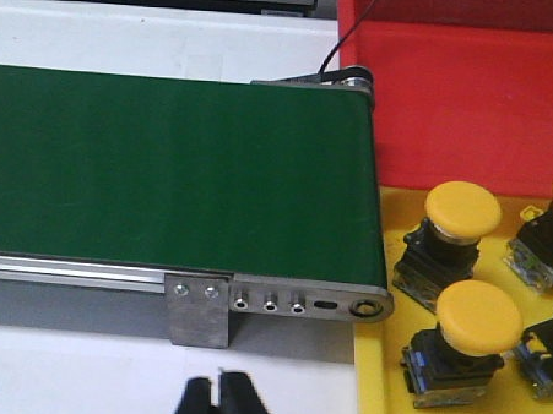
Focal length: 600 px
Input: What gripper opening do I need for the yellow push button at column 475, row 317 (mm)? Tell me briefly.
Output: It measures about 36 mm.
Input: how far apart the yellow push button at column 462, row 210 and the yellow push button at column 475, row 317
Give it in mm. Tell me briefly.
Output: roughly 66 mm
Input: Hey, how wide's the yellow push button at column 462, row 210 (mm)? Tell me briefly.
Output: Around 37 mm across.
